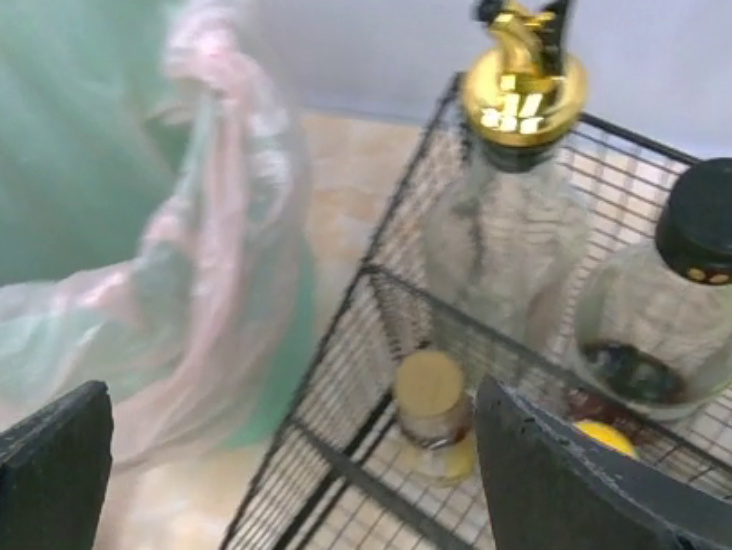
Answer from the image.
How far away does point (x=593, y=42) sit from the point where this was shot?
Answer: ~49 centimetres
What's farther from the viewpoint: point (x=534, y=429) or point (x=172, y=547)?
Answer: point (x=172, y=547)
Depth estimate for point (x=557, y=366), please.
Answer: ~28 centimetres
Which of the two, point (x=2, y=104) or point (x=521, y=348), is further from the camera?
Answer: point (x=2, y=104)
